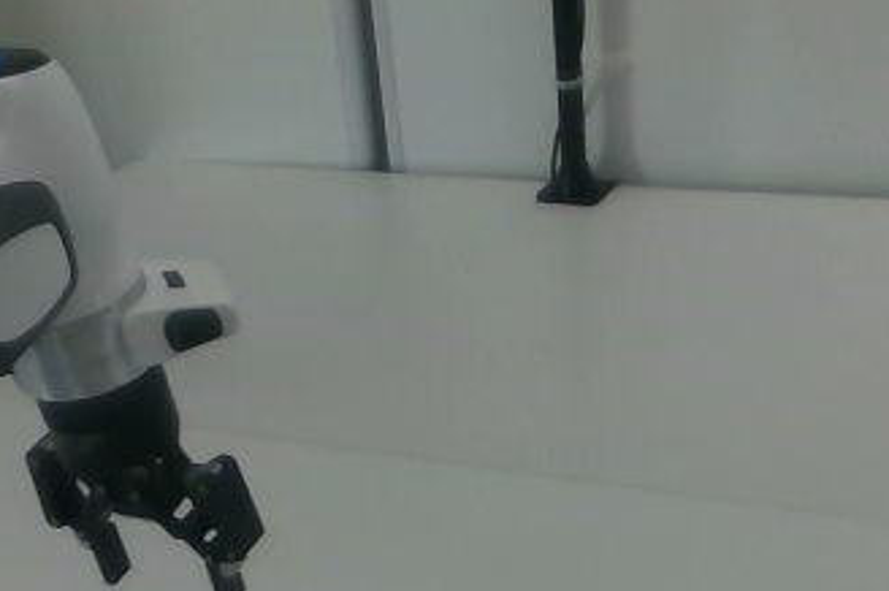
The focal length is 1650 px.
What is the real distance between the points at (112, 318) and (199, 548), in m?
0.16
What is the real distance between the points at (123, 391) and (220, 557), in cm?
12.1
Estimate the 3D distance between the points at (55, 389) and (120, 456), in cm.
5.8
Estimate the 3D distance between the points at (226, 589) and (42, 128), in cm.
30.5
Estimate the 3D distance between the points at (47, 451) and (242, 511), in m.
0.13
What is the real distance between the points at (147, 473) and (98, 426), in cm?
5.1
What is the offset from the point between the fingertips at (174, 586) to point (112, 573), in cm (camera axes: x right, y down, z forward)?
-4.1, -0.8, 1.3
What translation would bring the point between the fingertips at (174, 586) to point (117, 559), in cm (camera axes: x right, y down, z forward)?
-3.8, -1.7, 1.5
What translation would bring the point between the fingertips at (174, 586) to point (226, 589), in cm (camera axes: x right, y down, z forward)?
3.5, 0.0, -3.6
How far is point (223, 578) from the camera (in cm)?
98.8
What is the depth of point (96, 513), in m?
0.99
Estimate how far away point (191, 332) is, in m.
0.90
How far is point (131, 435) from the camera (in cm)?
92.1
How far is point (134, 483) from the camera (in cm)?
95.9
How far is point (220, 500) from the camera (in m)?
0.94
